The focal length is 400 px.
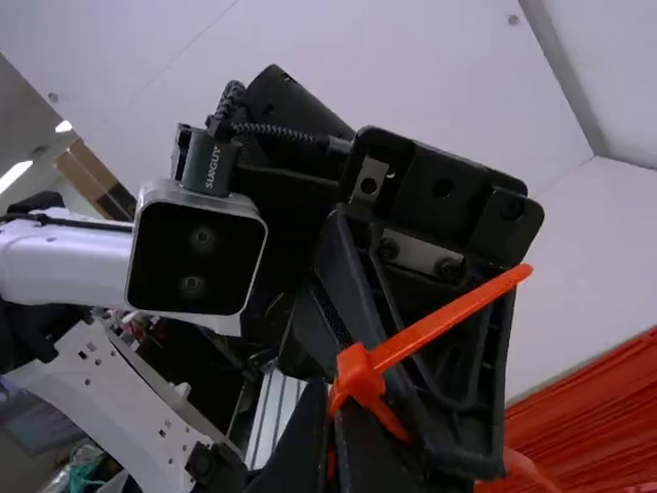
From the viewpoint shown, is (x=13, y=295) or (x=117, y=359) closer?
(x=13, y=295)

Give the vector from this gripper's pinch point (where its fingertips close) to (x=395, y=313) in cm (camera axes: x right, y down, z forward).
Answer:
(1.6, -1.9, 0.9)

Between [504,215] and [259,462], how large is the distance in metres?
0.60

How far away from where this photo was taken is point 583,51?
65.2 cm

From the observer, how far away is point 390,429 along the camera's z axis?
0.08 metres

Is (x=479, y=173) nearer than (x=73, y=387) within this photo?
Yes

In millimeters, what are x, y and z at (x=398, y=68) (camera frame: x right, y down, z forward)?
(121, -322, 706)

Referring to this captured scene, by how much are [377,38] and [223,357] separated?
6.346 ft

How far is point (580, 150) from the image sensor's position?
0.76 metres

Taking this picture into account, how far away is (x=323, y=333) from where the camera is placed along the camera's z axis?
0.405 feet

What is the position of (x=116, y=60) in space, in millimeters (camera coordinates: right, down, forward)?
(-375, -336, 701)

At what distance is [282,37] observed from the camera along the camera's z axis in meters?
0.69

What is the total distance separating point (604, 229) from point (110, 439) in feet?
2.24

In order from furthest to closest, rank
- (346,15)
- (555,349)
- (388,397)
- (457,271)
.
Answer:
(346,15) > (555,349) > (457,271) > (388,397)

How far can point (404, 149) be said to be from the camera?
0.14 meters

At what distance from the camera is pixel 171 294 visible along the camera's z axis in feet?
0.45

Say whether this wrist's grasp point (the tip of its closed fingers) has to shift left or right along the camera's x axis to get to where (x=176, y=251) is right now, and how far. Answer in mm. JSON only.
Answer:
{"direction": "left", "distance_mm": 51}

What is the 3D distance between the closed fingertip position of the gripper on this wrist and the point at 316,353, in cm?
3.1

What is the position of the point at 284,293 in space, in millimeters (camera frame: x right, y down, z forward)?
(-18, 17, 162)

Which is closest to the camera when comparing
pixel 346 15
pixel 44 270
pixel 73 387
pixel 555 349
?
pixel 44 270

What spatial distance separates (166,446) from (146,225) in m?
0.33

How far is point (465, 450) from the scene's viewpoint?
78 mm

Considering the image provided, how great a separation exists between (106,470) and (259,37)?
2.41 m

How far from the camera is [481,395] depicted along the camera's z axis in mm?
94

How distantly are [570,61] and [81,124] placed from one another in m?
0.89

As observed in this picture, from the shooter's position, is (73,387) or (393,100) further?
(393,100)

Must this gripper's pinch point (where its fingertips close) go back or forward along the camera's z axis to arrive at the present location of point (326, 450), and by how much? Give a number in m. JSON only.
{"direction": "back", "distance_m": 0.024}
